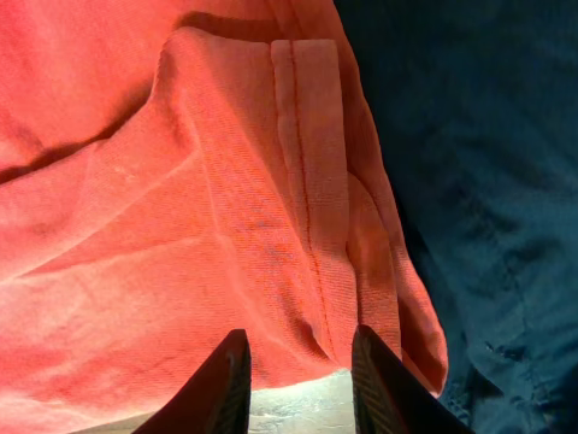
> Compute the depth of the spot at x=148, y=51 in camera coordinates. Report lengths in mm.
129mm
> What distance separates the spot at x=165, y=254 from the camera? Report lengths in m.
0.151m
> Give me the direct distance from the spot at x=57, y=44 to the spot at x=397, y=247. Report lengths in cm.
13.1cm
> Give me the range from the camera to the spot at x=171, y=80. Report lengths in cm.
12.0cm
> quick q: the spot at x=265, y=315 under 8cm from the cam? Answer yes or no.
no
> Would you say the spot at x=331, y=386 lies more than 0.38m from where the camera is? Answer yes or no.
no
